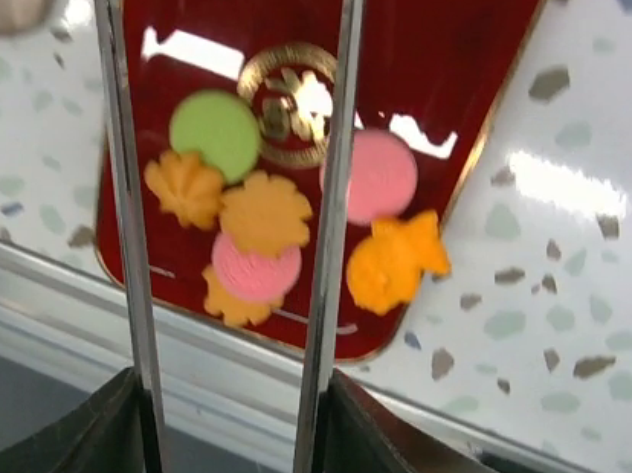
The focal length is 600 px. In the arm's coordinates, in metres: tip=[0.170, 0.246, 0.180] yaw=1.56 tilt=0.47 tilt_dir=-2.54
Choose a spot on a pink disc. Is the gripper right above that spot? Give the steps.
Pink disc: pixel (258, 278)
Going straight down, the gripper lands at: (329, 193)
Gap right in the picture ≈ -0.031 m
Gap up in the picture ≈ -0.043 m
Picture right, in the arm's axes = (cos(yaw), sin(yaw)) = (cos(1.56), sin(1.56)) = (0.011, 1.000)
Picture up, in the arm's axes = (-sin(yaw), cos(yaw)) = (-1.000, 0.011)
Move = gap right × picture right + gap up × picture up = -0.031 × (0.011, 1.000) + (-0.043) × (-1.000, 0.011) = (0.043, -0.031) m
Target = tip + move = (0.170, 0.246) + (0.043, -0.031) = (0.213, 0.215) m
Distance to move = √(0.043² + (-0.031)²) = 0.053 m
Lined up (within 0.02 m)? 0.053 ≥ 0.02, so no
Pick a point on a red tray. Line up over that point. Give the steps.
Red tray: pixel (223, 9)
Going straight down, the gripper lands at: (329, 193)
Gap right in the picture ≈ -0.054 m
Gap up in the picture ≈ 0.077 m
Picture right, in the arm's axes = (cos(yaw), sin(yaw)) = (cos(1.56), sin(1.56)) = (0.011, 1.000)
Picture up, in the arm's axes = (-sin(yaw), cos(yaw)) = (-1.000, 0.011)
Move = gap right × picture right + gap up × picture up = -0.054 × (0.011, 1.000) + 0.077 × (-1.000, 0.011) = (-0.078, -0.053) m
Target = tip + move = (0.170, 0.246) + (-0.078, -0.053) = (0.092, 0.193) m
Distance to move = √((-0.078)² + (-0.053)²) = 0.094 m
Lined up to begin with (within 0.02 m)? 0.094 ≥ 0.02, so no
